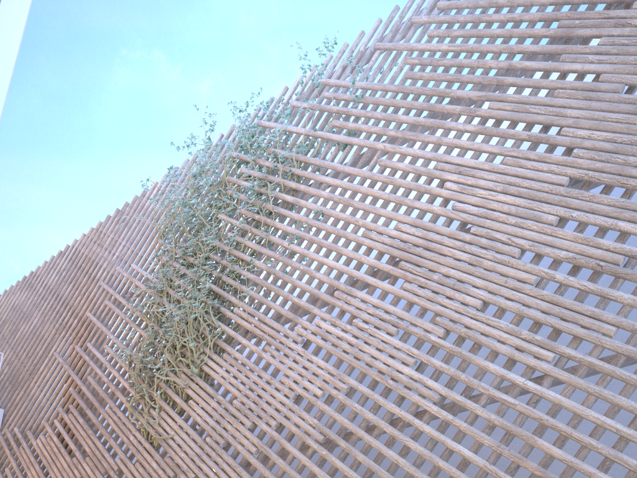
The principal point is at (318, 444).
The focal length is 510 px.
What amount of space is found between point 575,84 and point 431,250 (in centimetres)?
81

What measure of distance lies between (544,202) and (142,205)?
120 inches

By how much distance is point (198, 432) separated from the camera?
2.76 m

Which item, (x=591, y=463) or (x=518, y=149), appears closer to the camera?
(x=518, y=149)

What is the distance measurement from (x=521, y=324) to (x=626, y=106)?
4.54 feet

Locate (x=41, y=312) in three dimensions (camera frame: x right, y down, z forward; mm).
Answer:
(-2331, -1119, 4315)

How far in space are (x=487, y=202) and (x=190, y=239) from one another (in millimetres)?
1927

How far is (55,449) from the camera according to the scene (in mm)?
3414

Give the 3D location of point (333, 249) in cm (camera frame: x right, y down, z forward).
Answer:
(7, -96, 251)

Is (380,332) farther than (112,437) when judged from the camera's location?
No

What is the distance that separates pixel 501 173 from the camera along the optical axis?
2.11 metres

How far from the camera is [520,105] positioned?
2140 millimetres

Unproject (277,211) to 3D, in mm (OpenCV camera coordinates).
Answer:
(-230, -1296, 2848)

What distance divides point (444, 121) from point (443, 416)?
146 cm

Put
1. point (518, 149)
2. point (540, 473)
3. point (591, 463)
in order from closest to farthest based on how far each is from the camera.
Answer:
point (540, 473), point (518, 149), point (591, 463)

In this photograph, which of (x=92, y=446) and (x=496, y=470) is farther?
(x=92, y=446)

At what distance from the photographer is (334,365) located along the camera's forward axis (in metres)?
2.37

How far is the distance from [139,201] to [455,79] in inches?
99.9

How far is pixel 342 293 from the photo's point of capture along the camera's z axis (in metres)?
2.39

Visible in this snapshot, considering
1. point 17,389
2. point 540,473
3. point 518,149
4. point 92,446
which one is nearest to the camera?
point 540,473

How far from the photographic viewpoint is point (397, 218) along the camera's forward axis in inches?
92.1

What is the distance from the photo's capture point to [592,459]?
2.70 metres

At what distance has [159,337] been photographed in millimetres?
3030
